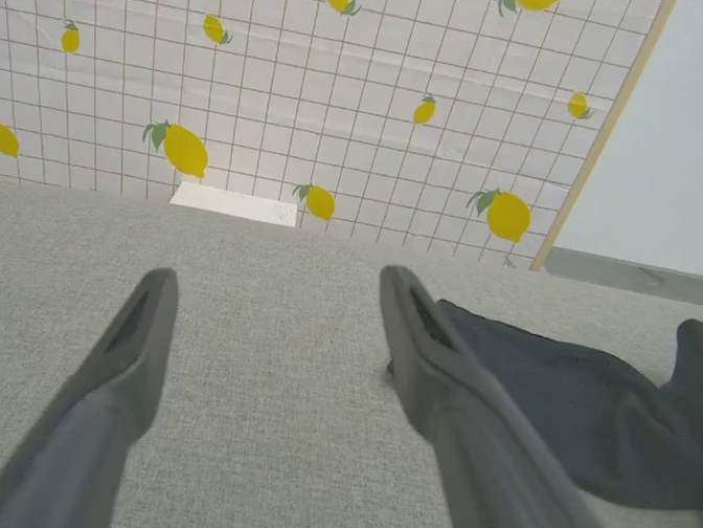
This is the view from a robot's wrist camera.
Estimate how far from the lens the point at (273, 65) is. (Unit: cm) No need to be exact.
82cm
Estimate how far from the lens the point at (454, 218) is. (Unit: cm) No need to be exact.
99cm
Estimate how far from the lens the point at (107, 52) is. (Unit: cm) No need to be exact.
79cm
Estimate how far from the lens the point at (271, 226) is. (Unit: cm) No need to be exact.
42cm
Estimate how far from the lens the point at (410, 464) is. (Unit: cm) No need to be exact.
25cm
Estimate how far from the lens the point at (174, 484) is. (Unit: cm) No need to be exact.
21cm
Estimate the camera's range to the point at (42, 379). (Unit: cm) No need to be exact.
23cm
